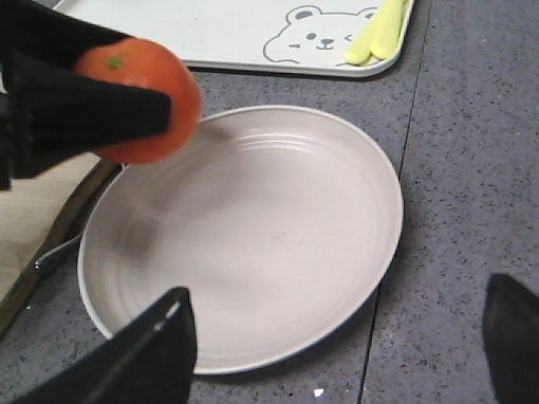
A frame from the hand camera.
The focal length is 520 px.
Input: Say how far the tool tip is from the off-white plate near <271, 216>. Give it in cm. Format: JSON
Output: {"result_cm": 23.4}
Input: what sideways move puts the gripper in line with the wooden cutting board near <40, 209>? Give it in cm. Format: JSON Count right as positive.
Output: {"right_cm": -20.5}
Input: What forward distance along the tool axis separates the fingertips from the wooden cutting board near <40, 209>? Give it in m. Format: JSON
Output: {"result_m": 0.227}
